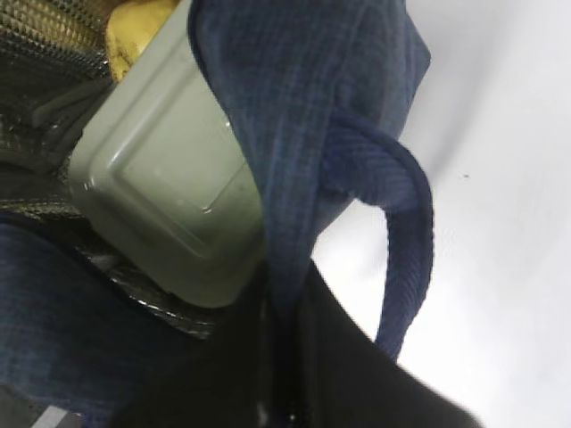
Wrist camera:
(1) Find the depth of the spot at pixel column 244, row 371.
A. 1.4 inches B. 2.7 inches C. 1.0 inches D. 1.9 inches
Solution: B. 2.7 inches
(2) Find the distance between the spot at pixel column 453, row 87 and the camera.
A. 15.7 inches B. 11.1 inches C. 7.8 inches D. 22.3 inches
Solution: B. 11.1 inches
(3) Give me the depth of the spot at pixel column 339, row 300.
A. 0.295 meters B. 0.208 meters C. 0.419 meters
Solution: A. 0.295 meters
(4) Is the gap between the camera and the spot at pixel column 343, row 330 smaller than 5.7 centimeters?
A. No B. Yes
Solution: A. No
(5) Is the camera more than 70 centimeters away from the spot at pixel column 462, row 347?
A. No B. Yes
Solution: A. No
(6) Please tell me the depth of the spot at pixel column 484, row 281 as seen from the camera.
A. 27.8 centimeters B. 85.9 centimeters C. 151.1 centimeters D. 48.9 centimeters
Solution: A. 27.8 centimeters
